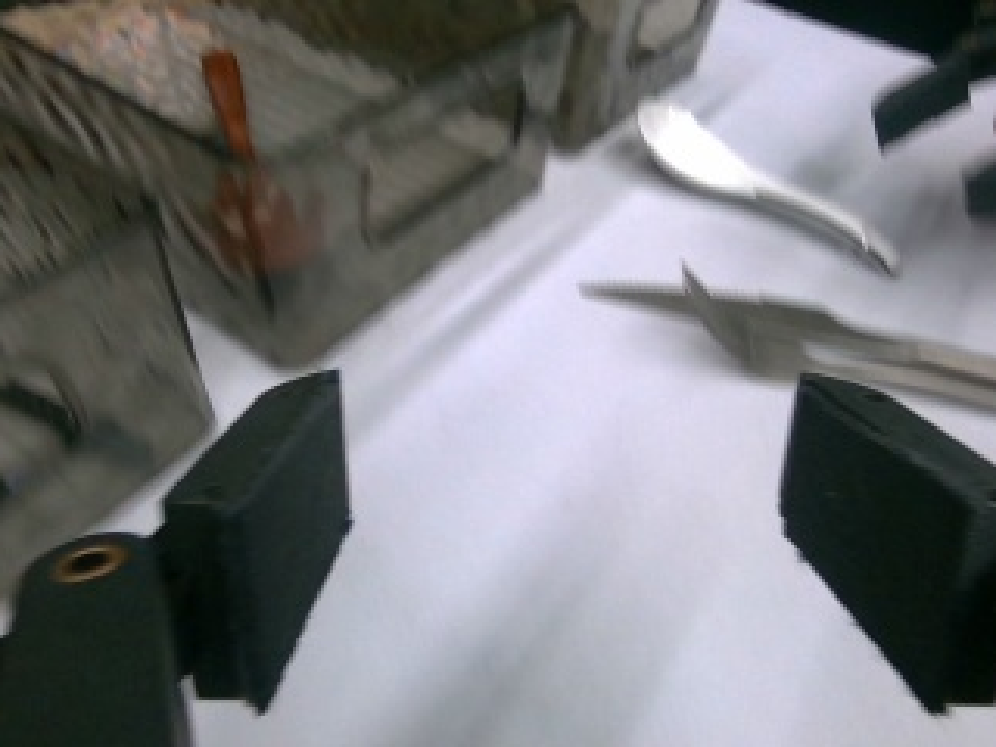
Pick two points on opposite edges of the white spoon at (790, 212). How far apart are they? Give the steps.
Real size ≈ 13.0 cm
Edges: (639, 118), (890, 275)
Size in pixels = √((890 − 639)² + (275 − 118)²) = 296 px
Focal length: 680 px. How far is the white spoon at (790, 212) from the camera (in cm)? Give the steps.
Depth = focal length × real size / size in pixels = 680 × 13.0 / 296 = 29.9 cm
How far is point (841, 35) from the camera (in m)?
0.460
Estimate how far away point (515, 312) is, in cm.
24.5
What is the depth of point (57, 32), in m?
0.330
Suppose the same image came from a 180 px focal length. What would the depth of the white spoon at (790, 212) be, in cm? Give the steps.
Depth = focal length × real size / size in pixels = 180 × 13.0 / 296 = 7.9 cm
